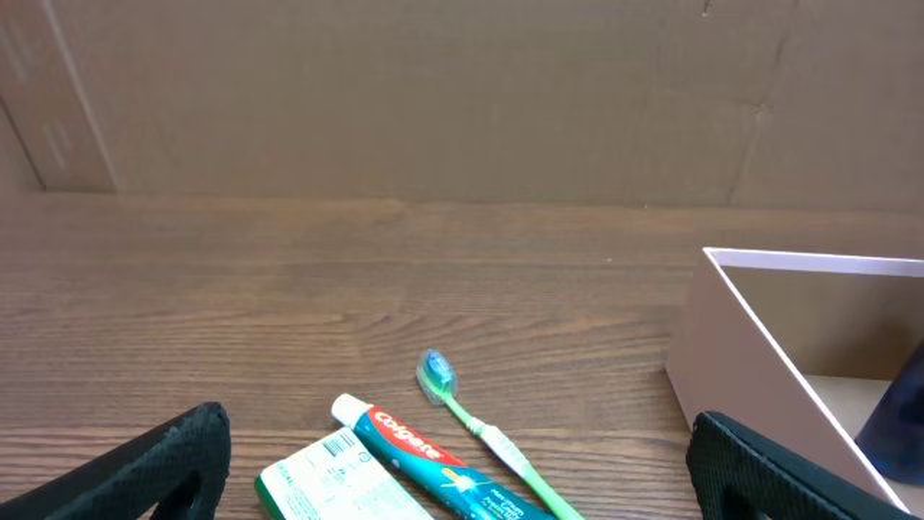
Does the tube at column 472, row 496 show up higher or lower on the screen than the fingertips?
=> lower
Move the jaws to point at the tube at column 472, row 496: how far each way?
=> 6 mm to the right; 148 mm down
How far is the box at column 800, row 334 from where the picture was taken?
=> 334 mm
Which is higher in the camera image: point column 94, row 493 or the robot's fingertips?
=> the robot's fingertips
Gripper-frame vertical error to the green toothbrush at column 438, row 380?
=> 140 mm down
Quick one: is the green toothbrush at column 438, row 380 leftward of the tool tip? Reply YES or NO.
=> YES
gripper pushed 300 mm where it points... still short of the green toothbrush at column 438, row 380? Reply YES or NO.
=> NO
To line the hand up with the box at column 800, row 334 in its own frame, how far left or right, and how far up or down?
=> 243 mm to the right; 121 mm down
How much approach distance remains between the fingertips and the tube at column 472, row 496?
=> 97 mm
